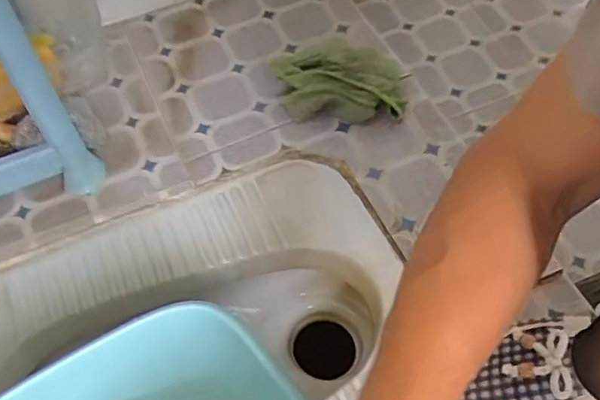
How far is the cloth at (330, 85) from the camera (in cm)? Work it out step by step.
Edge pixels: (275, 76), (405, 76)
Actual size: about 15.4 cm
Size in the image = 405 - 275 = 130 px
Focal length: about 580 px
Depth = focal length * actual size / size in the image = 580 * 15.4 / 130 = 68.7 cm
